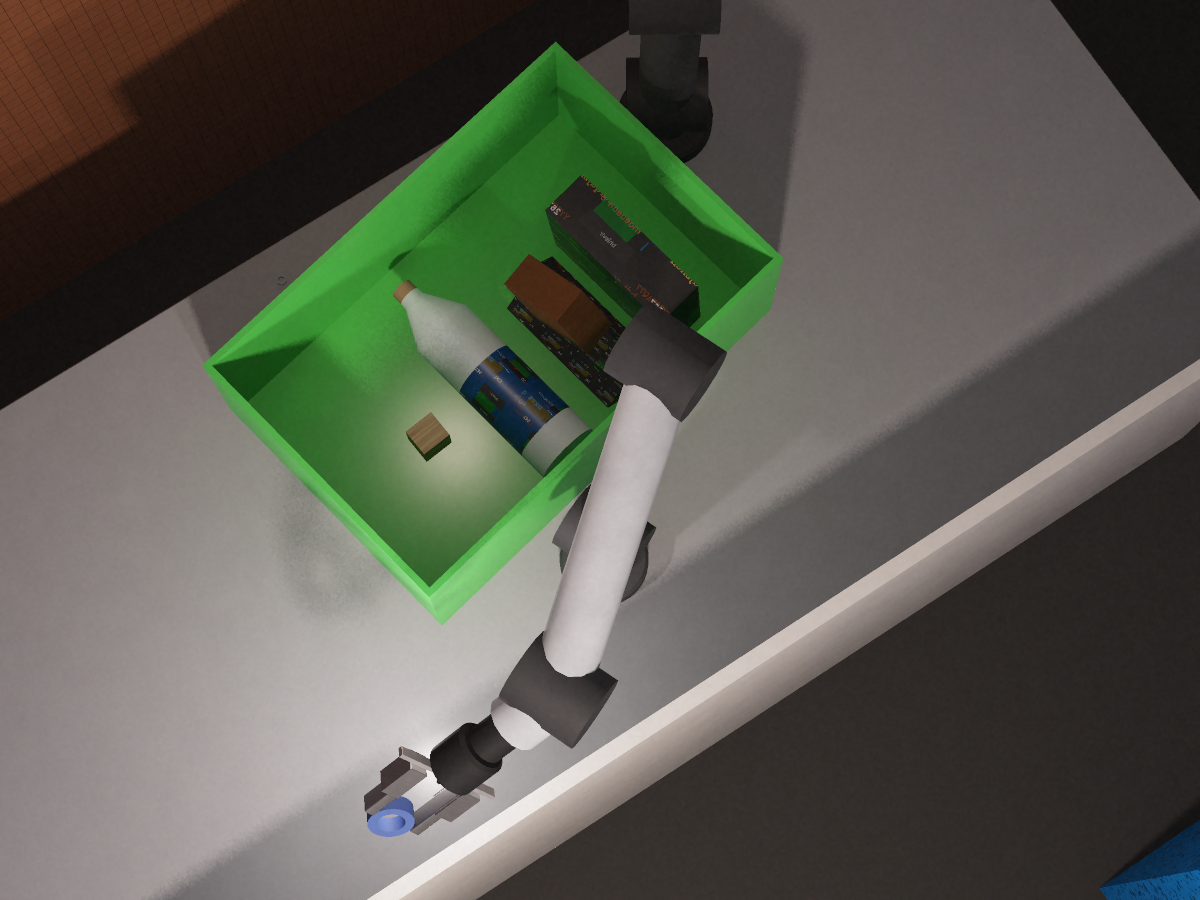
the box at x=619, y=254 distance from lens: 2.83m.
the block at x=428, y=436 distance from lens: 2.91m.
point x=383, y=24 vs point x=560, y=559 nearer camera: Point x=560, y=559.
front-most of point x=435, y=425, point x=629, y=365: Point x=629, y=365.
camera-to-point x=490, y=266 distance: 3.00m.
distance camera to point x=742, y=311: 2.84m.
